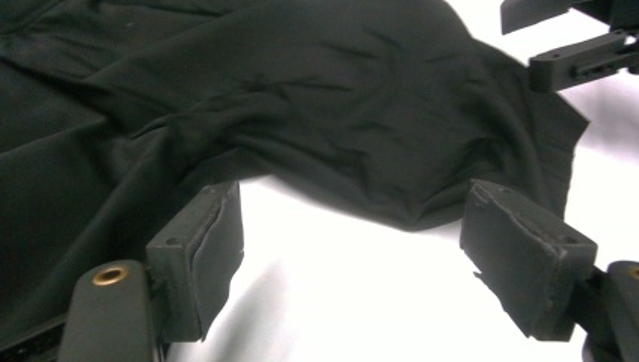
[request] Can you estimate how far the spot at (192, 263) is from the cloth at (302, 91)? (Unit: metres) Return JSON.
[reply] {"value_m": 0.134}
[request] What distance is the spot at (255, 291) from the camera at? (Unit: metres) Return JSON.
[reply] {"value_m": 0.133}
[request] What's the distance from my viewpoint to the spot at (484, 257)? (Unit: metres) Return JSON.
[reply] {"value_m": 0.084}
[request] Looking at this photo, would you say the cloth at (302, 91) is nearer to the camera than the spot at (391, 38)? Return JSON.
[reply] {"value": true}
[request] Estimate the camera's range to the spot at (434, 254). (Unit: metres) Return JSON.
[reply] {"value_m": 0.158}
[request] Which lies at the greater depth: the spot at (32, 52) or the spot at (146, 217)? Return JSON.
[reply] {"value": "spot at (32, 52)"}
